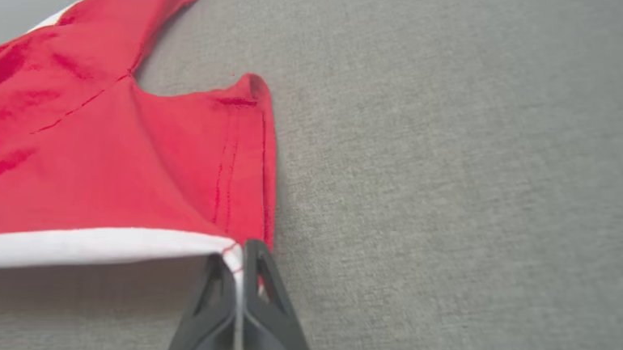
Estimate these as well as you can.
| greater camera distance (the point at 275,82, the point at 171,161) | The point at 275,82 |
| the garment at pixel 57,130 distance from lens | 23 centimetres |
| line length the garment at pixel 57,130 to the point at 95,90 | 4 centimetres |
